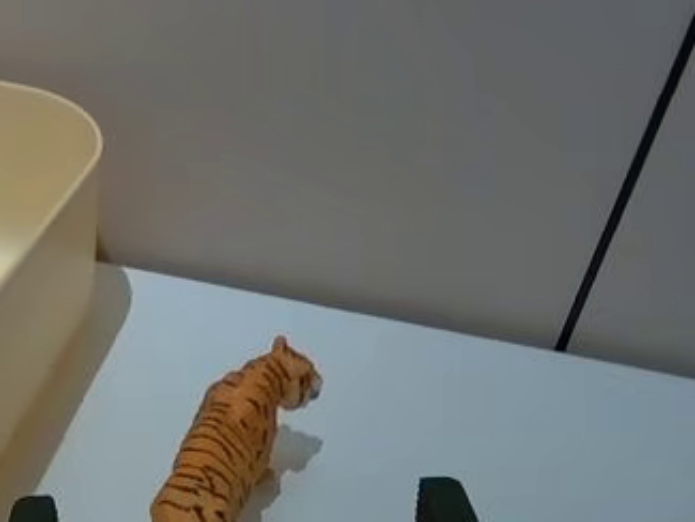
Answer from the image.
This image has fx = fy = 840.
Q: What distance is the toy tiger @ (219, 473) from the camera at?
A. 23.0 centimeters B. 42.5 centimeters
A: A
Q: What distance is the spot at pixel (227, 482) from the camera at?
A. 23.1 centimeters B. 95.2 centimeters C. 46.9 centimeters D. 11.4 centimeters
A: A
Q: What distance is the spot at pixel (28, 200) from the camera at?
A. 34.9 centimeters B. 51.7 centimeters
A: A
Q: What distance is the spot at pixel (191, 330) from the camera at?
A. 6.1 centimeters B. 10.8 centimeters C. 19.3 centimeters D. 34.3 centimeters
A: D
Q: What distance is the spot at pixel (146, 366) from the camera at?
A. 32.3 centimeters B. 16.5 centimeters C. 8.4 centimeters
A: A
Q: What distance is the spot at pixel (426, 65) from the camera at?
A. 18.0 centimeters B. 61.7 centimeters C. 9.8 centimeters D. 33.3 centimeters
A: D
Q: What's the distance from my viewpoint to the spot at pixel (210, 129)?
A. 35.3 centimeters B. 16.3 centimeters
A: A
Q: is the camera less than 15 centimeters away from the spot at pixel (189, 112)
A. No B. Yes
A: A
